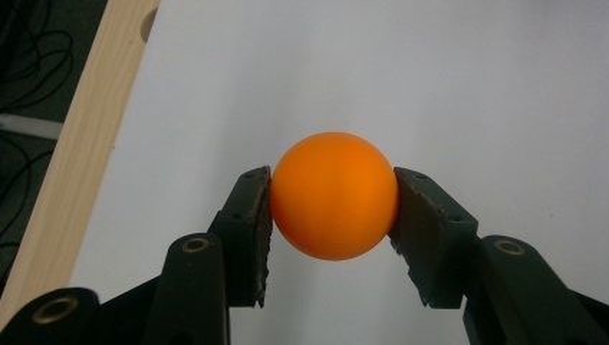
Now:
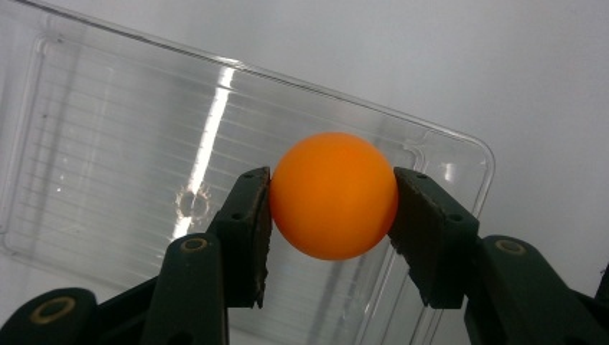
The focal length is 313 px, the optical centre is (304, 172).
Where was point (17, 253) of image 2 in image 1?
out of view
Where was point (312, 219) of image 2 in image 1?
moved
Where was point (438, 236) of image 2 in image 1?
on the gripper
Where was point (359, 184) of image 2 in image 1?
moved
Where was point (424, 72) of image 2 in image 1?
out of view
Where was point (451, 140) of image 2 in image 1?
out of view
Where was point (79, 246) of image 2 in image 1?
out of view
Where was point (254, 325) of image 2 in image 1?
out of view
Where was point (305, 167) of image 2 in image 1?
moved
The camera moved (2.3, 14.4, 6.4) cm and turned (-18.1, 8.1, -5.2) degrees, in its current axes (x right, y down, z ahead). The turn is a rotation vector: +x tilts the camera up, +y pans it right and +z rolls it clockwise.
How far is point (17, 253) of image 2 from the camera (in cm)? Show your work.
In image 1: out of view, so can't triangulate
Estimated depth: about 21.8 cm
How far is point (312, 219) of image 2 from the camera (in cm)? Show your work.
In image 1: it moved, so can't triangulate
Estimated depth: about 7.7 cm
